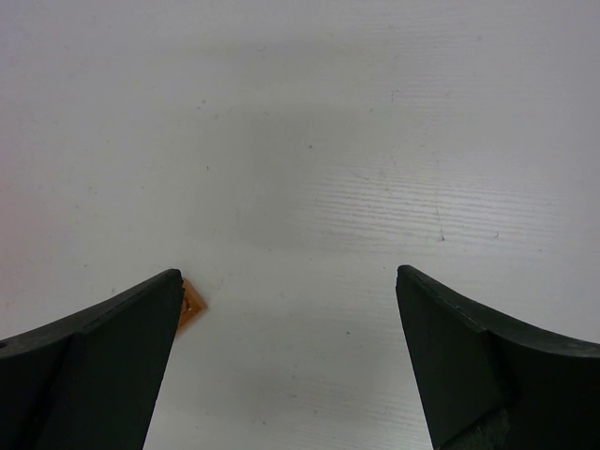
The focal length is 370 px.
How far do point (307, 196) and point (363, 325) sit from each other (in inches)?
4.23

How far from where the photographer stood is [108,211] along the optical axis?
0.32 metres

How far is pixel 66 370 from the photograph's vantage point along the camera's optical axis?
0.249ft

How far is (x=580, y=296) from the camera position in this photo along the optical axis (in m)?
0.25

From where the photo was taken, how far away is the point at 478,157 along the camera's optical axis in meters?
0.28

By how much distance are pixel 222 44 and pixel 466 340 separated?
0.32 meters

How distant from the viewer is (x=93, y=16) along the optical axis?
34.2 cm

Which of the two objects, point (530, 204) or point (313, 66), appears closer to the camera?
point (530, 204)

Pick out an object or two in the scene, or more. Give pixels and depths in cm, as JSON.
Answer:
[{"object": "brown brick", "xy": [191, 307], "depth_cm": 29.0}]

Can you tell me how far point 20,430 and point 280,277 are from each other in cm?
22.6

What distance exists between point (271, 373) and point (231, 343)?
1.53 inches

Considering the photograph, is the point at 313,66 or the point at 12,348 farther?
the point at 313,66

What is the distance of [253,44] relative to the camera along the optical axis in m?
0.31

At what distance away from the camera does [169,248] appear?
0.31 metres

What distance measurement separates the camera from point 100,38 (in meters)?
0.34

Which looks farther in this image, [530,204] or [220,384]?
[220,384]

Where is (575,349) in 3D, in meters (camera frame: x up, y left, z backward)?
(-0.022, -0.049, -0.066)

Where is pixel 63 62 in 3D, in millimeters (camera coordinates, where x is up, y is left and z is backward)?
(155, 223, -343)
